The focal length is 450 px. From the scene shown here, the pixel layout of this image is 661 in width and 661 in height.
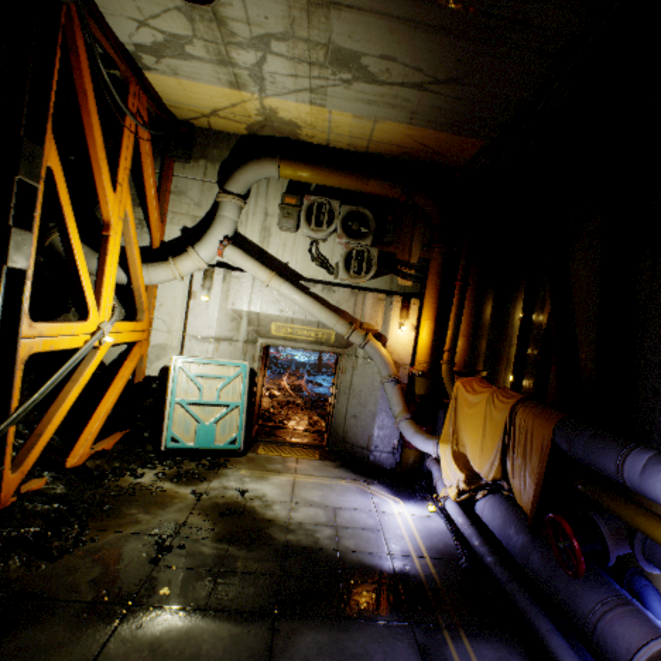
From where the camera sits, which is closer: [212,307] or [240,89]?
[240,89]

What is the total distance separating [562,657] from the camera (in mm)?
4195

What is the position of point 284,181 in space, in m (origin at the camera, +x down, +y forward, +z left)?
(-3.46, 10.74, 1.02)

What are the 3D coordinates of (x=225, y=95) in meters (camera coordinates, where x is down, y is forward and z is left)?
(-4.42, 8.82, 1.93)

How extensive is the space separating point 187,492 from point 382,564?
3.62m

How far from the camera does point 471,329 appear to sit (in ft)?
32.8

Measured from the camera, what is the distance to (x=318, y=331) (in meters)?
10.8

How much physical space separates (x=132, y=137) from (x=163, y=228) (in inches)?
95.1

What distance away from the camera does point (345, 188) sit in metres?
10.3

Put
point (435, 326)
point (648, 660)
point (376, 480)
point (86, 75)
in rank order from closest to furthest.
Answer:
1. point (648, 660)
2. point (86, 75)
3. point (376, 480)
4. point (435, 326)

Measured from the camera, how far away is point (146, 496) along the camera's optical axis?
7553 millimetres

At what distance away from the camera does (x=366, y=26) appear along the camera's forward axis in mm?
6040

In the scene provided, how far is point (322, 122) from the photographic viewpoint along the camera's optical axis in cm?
920

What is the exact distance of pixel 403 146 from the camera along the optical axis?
963cm

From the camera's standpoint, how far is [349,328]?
10166 millimetres

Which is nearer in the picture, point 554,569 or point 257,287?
point 554,569

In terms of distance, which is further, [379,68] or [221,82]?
[221,82]

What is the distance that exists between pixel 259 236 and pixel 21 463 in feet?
20.8

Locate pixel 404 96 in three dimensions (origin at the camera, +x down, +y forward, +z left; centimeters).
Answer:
(-394, 762, -128)

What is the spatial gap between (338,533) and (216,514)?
1.91 meters

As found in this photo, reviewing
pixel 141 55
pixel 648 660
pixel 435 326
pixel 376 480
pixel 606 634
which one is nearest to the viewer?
pixel 648 660

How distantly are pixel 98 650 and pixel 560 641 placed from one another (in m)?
4.44

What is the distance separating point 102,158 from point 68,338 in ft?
9.38
